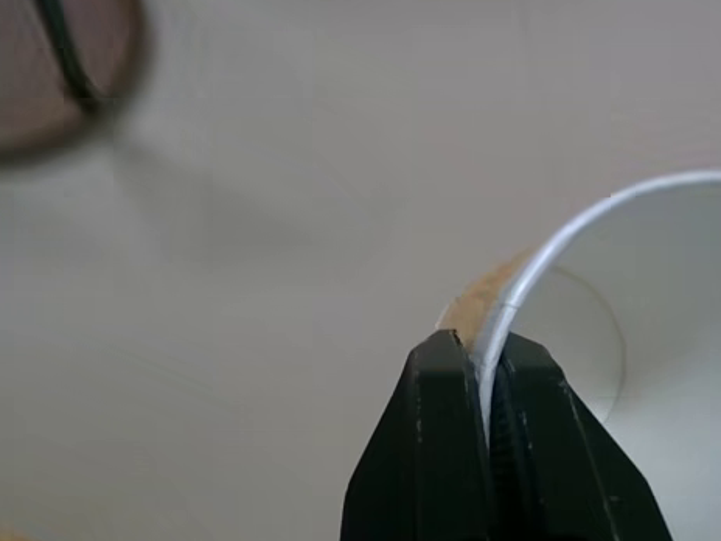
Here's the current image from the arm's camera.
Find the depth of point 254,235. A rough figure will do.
23 cm
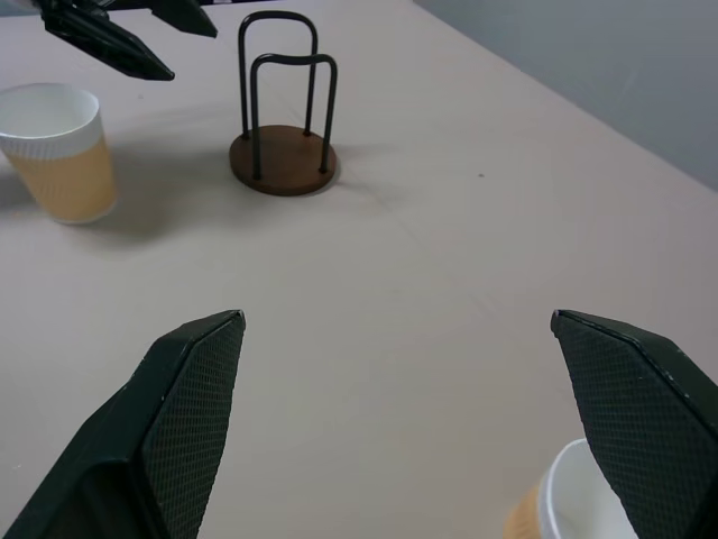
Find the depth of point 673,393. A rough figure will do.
7 cm
